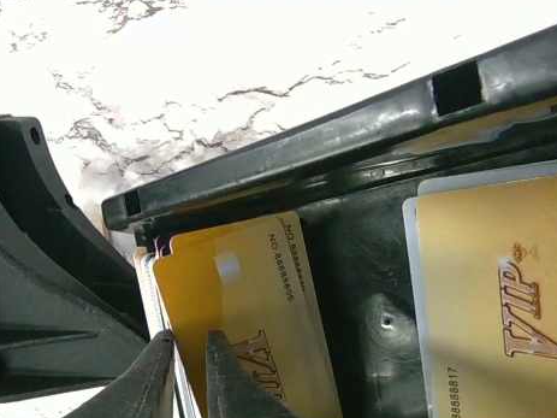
1. If the gripper swept sideways toward the gold VIP card located at (505, 248), which of its sides, left or right, would the gripper reach first, as seen from the camera? Format: JSON
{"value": "left"}
2. To correct an aim that landed on the gold VIP card located at (505, 248) when the gold credit card located at (227, 278) was the target, which way in the image should it move, left or right? Format: JSON
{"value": "left"}
